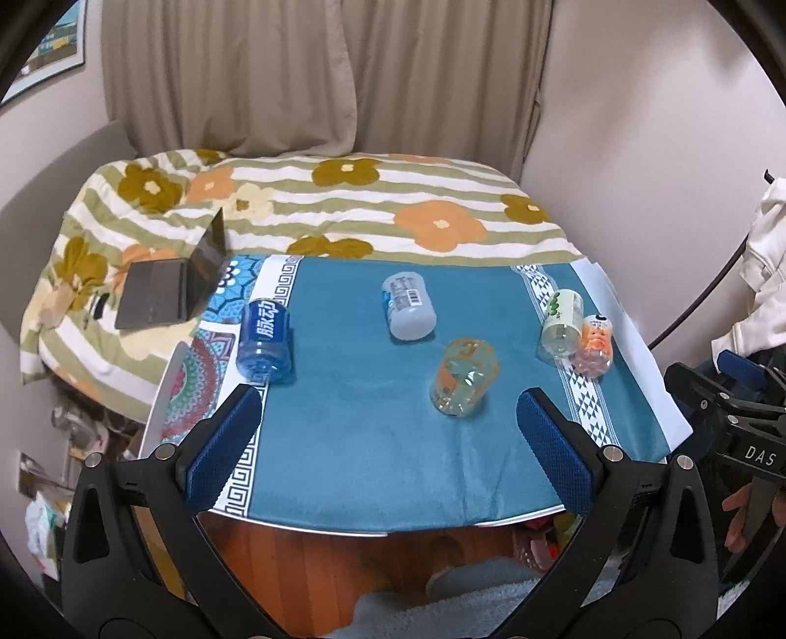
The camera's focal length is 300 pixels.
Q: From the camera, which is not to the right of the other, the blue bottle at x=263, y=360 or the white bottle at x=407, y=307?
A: the blue bottle
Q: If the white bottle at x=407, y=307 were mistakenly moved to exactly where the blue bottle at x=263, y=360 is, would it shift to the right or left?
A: left
